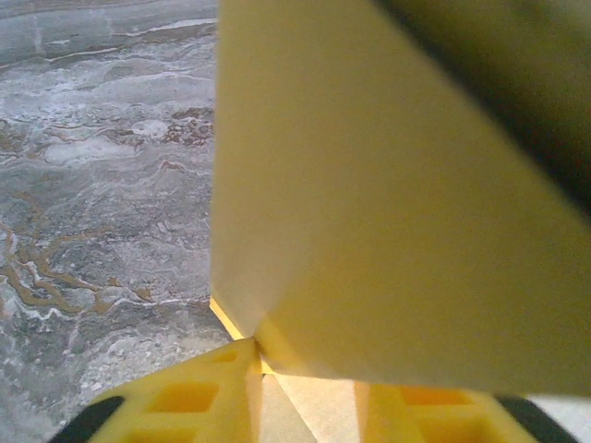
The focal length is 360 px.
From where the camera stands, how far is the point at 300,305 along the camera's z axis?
77mm

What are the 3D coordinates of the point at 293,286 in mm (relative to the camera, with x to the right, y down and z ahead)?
(-1, 13, 75)

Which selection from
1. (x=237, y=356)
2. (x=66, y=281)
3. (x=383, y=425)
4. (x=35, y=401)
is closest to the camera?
(x=383, y=425)

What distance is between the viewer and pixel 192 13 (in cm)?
23.7

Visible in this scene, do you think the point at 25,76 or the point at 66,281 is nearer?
the point at 66,281

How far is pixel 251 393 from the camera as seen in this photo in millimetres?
77

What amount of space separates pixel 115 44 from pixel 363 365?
8.99 inches

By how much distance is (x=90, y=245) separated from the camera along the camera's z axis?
0.146 m

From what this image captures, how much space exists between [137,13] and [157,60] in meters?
0.050

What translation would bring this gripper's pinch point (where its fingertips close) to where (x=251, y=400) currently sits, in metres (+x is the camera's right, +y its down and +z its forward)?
(-0.012, 0.003, -0.016)

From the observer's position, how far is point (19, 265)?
138 millimetres

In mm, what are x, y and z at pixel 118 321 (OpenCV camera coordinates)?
(-67, 37, 132)

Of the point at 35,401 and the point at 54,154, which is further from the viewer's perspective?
the point at 54,154

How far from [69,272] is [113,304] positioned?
0.89 inches

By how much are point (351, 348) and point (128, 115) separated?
0.554ft

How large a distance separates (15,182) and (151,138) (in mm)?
61

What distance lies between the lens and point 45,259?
141 millimetres

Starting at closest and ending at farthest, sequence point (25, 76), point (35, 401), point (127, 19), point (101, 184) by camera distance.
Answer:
point (35, 401)
point (101, 184)
point (25, 76)
point (127, 19)

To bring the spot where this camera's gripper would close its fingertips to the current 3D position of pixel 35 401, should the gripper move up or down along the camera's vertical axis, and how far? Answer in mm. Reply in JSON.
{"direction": "down", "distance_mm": 23}

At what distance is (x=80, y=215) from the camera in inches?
6.00

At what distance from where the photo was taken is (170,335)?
13.2 centimetres

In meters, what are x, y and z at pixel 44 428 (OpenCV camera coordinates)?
(-0.080, 0.065, 0.113)

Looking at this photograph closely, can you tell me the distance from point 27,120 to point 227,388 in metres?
0.180

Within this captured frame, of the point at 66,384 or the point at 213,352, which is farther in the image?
the point at 66,384

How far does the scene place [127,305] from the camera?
136 mm

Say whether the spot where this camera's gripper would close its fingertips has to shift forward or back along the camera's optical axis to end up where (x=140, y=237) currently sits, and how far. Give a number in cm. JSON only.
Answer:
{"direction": "forward", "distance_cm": 5.7}

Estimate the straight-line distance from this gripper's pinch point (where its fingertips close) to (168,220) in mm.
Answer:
93
